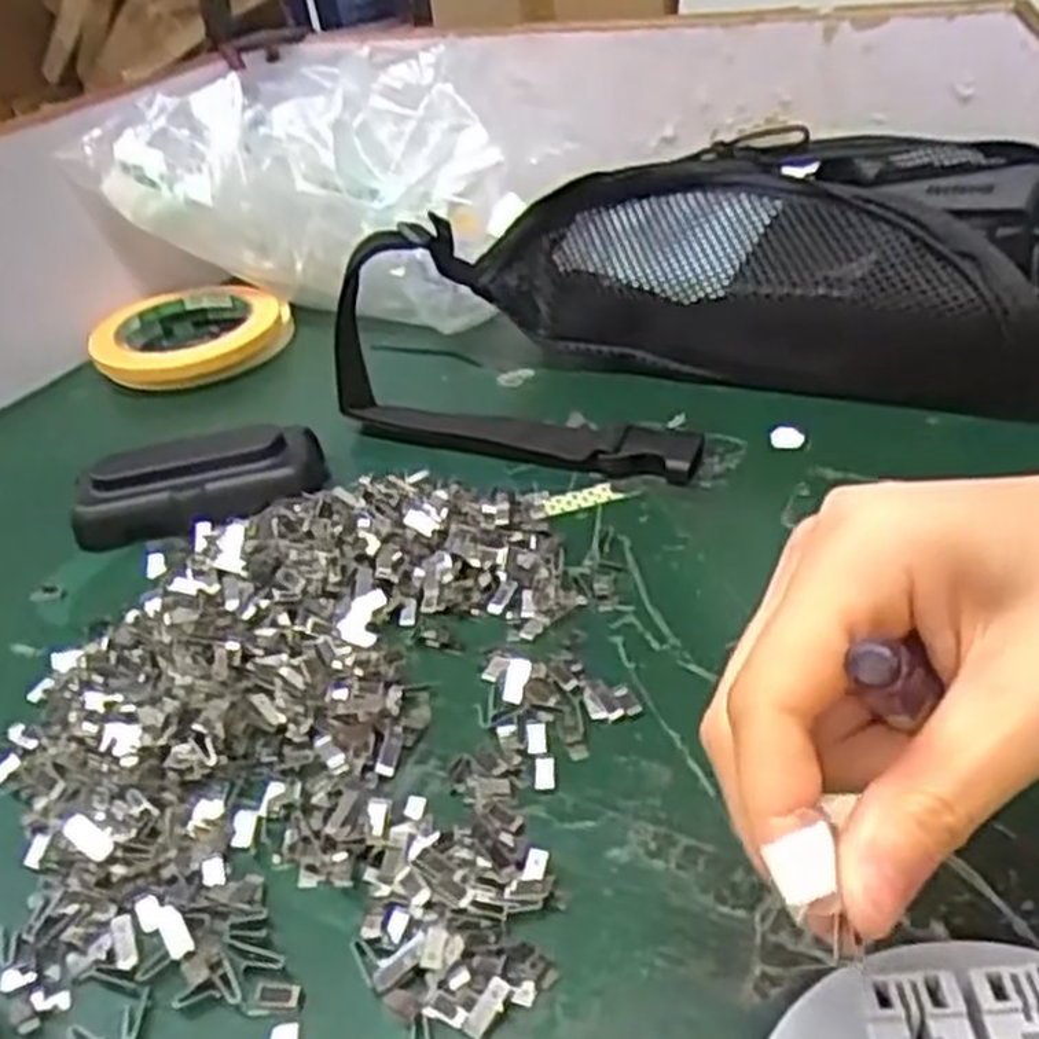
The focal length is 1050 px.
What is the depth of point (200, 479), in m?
0.45
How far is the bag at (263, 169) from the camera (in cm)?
59.3
